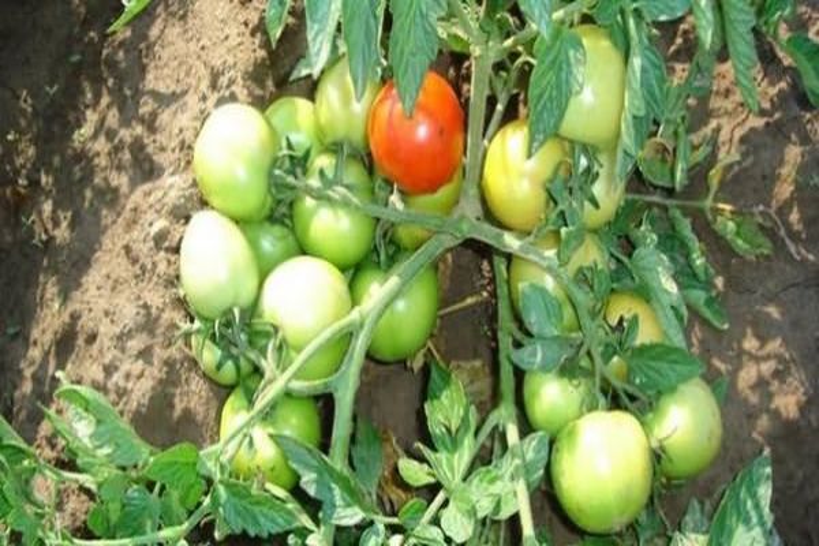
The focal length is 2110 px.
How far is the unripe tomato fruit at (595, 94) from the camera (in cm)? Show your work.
Edge pixels: (604, 29), (586, 143)
Real size ≈ 6.2 cm
Size in the image = sqrt((604 - 586)^2 + (143 - 29)^2) = 115 px
Depth = focal length * real size / size in the image = 2110 * 6.2 / 115 = 113.8 cm
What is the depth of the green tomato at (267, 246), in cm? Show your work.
Edge pixels: (242, 223), (264, 279)
Real size ≈ 3.4 cm
Size in the image = sqrt((264 - 242)^2 + (279 - 223)^2) = 60 px
Depth = focal length * real size / size in the image = 2110 * 3.4 / 60 = 119.6 cm
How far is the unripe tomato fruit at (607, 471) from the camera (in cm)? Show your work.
Edge pixels: (601, 410), (601, 534)
Real size ≈ 6.6 cm
Size in the image = 534 - 410 = 124 px
Depth = focal length * real size / size in the image = 2110 * 6.6 / 124 = 112.3 cm
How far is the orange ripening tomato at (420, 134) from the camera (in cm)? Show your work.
Edge pixels: (427, 71), (427, 194)
Real size ≈ 6.7 cm
Size in the image = 194 - 71 = 123 px
Depth = focal length * real size / size in the image = 2110 * 6.7 / 123 = 114.9 cm
